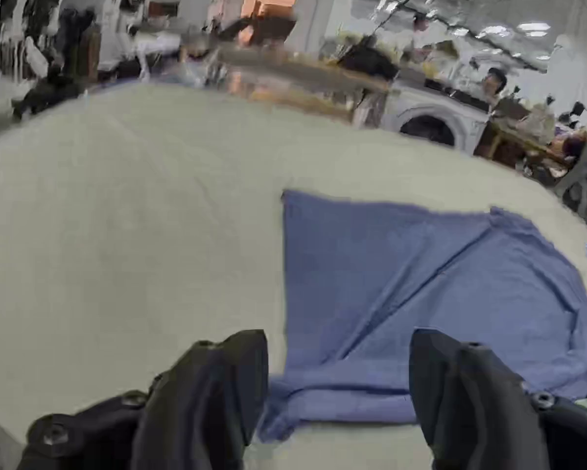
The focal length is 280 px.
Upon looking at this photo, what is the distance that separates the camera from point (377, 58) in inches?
42.26

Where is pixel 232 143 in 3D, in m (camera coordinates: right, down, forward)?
(-0.112, -0.160, 0.476)

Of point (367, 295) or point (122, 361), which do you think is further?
point (367, 295)

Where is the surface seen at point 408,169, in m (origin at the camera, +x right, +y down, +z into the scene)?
(0.251, -0.143, 0.567)

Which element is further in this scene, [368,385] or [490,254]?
[490,254]

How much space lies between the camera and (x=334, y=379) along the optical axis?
0.679 feet

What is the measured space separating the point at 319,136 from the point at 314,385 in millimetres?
520

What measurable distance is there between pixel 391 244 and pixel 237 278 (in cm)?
19.9

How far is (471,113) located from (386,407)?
59.69 inches

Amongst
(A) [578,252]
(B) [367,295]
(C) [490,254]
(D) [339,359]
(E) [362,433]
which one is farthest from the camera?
(A) [578,252]

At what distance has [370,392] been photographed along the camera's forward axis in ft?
0.673

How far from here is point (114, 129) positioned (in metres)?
0.434

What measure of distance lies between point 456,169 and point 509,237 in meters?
0.304

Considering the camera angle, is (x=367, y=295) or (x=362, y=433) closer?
(x=362, y=433)

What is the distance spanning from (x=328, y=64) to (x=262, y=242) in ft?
3.669

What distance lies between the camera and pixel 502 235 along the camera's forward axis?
1.390ft

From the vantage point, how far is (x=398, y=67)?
3.619ft

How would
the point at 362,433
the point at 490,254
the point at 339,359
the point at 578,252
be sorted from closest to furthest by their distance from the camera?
the point at 362,433
the point at 339,359
the point at 490,254
the point at 578,252

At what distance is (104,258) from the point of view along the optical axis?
25.0 centimetres

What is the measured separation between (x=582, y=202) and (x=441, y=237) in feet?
5.198

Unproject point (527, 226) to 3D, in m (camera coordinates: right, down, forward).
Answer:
(0.491, -0.008, 0.449)

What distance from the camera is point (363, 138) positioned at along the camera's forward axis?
2.142 ft

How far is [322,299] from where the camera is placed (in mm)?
269
